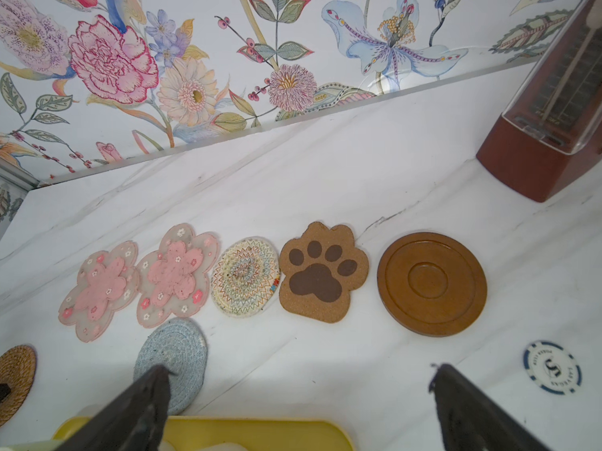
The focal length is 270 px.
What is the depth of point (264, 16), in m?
0.407
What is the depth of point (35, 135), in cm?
58.9
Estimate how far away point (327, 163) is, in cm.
42.7
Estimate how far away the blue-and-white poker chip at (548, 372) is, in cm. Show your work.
Physical size ≈ 4.0 cm
Opposite edges: (540, 387), (564, 348)
Apparent size = sqrt((564 - 540)^2 + (387 - 348)^2) = 46 px
Depth = focal length * physical size / apparent size = 270 * 4.0 / 46 = 23.5 cm
